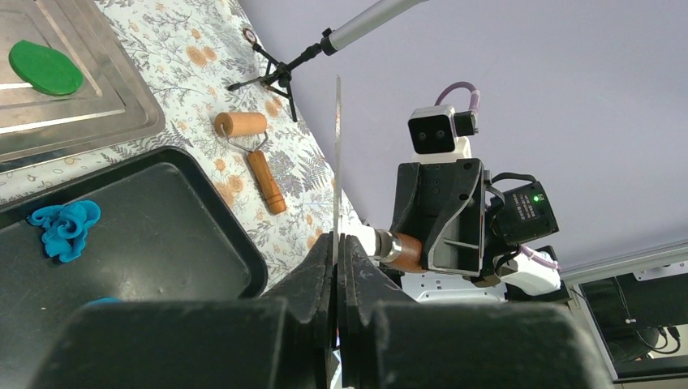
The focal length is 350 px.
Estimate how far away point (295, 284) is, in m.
0.089
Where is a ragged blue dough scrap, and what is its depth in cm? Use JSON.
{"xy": [65, 220], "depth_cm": 33.0}
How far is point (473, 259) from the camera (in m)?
0.291
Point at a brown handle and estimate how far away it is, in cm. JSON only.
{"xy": [256, 157], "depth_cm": 61.4}
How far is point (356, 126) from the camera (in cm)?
84.2
